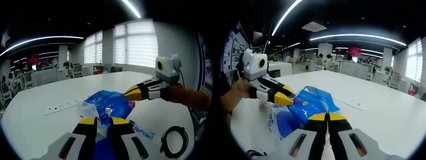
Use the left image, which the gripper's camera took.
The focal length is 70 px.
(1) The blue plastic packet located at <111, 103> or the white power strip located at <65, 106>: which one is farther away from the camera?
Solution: The white power strip.
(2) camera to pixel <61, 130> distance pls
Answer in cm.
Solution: 16 cm.
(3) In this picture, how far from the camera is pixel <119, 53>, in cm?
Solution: 250 cm.
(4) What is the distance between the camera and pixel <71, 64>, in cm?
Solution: 307 cm.
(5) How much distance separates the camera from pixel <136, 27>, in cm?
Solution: 168 cm.
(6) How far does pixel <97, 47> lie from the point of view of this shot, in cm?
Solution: 332 cm.
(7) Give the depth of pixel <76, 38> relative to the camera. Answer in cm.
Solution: 408 cm.
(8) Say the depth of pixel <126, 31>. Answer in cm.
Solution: 200 cm.
